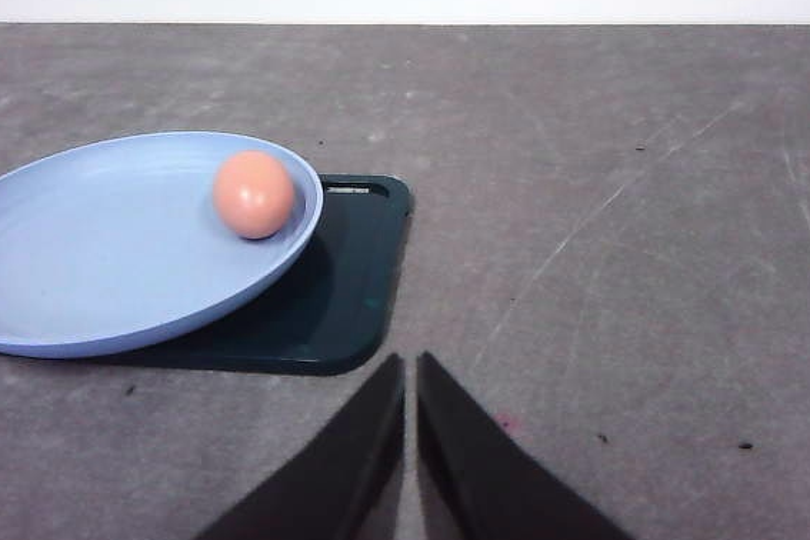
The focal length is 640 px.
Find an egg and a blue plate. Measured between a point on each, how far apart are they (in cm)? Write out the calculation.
Egg: at (255, 189), depth ≈ 33.8 cm
Blue plate: at (96, 250), depth ≈ 35.3 cm
Difference across the image ≈ 9.5 cm
Depth difference = 35.3 - 33.8 = 1.5 cm
Straight-line distance = √(difference across the image² + depth difference²) = √(9.5² + 1.5²) = 9.6 cm
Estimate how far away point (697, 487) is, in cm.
23.4
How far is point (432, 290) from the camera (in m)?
0.330
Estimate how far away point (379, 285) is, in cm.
32.4
